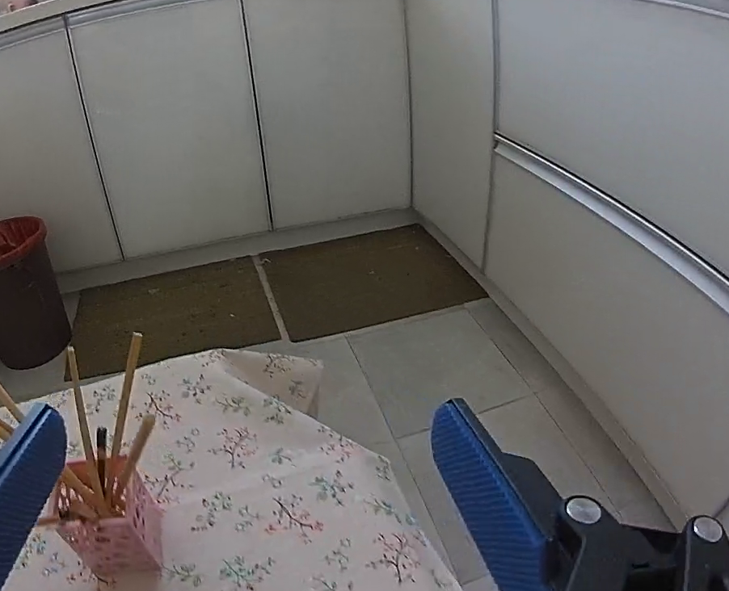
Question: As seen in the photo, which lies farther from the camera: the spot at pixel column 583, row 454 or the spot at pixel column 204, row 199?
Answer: spot at pixel column 204, row 199

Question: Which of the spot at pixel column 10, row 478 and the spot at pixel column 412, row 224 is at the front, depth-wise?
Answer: spot at pixel column 10, row 478

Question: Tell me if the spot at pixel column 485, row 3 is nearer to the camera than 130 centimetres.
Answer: Yes

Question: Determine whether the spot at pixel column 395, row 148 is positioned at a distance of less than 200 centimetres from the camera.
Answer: Yes

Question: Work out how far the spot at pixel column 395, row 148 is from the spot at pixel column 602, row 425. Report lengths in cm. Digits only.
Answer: 86

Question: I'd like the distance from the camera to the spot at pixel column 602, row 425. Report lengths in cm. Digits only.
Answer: 83

